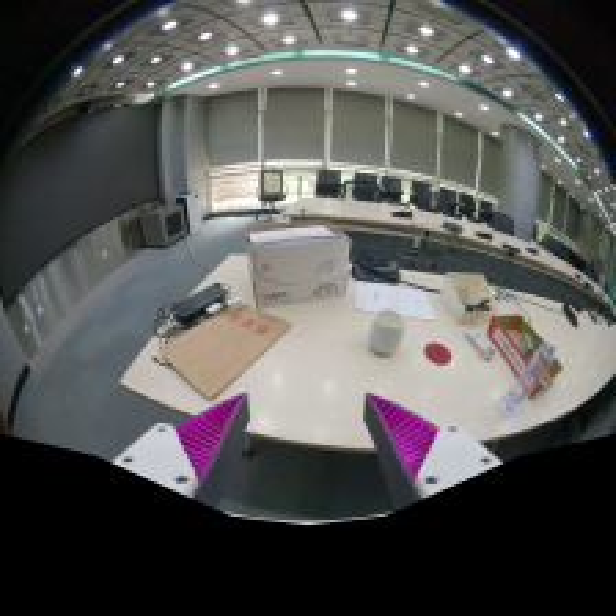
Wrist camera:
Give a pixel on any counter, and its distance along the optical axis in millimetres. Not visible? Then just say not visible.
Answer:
[331, 372], 583 mm
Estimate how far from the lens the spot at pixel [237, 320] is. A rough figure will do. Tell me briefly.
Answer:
Maybe 738 mm.
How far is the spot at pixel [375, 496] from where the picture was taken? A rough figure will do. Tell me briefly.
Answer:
I'd estimate 915 mm.
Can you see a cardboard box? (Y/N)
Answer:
Y
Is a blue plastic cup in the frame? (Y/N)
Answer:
N
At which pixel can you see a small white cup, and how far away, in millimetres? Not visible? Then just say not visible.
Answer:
[386, 334], 585 mm
